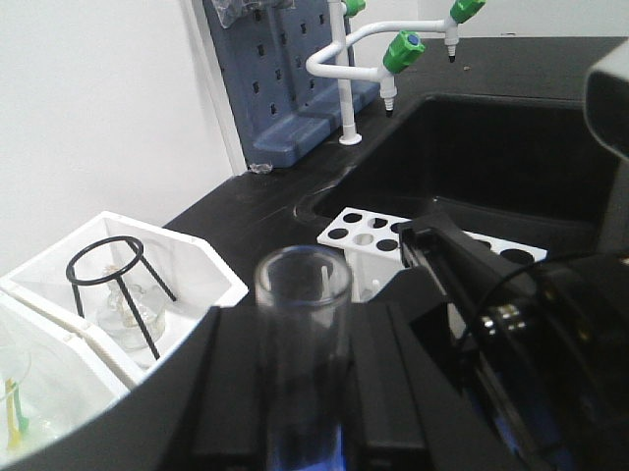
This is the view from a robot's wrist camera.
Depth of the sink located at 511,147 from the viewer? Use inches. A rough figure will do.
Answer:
The camera is 38 in from the sink located at 511,147.
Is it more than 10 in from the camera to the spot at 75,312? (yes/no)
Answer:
Yes
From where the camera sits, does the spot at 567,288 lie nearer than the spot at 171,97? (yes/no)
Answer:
Yes
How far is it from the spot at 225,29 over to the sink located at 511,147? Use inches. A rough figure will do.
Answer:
My estimate is 23 in.
